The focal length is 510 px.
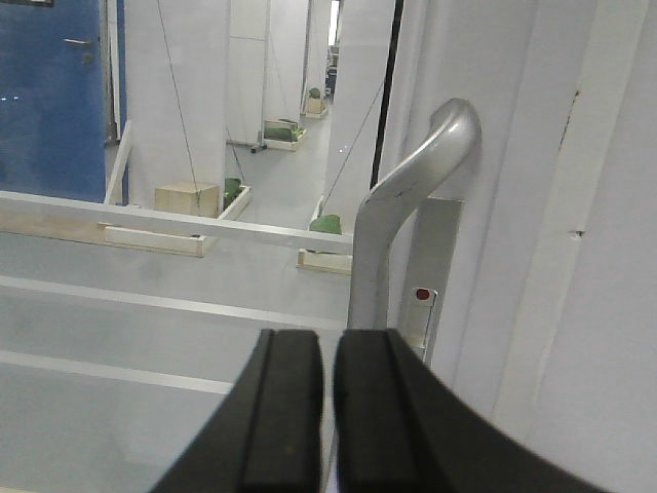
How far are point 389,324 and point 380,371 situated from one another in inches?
10.37

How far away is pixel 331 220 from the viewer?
0.372 metres

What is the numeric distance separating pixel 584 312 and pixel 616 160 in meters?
0.102

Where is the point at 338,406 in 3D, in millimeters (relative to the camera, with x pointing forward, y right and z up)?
(89, 2, -31)

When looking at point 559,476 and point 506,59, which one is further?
point 506,59

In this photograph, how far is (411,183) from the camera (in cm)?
27.2

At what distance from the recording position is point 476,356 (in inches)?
13.74

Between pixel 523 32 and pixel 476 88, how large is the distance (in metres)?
0.037

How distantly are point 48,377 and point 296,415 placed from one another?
1.218 feet

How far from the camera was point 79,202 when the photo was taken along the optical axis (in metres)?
0.351

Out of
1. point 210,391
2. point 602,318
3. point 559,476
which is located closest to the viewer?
point 559,476

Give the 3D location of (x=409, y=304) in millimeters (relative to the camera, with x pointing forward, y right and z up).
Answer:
(344, 56, -50)

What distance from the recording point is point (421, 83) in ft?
0.978

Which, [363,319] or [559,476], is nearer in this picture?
[559,476]

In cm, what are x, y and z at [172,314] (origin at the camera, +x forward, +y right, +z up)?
(37.4, -11.2, -6.2)

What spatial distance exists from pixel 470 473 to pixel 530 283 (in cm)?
29.2

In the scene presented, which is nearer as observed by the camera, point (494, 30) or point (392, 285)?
point (494, 30)

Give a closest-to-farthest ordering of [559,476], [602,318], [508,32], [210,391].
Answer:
1. [559,476]
2. [508,32]
3. [602,318]
4. [210,391]

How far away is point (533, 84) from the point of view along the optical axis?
29.2 cm

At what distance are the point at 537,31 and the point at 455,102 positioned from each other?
0.186ft

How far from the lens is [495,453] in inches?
2.79

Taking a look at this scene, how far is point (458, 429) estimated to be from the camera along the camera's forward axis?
0.251ft

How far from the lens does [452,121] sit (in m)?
0.283
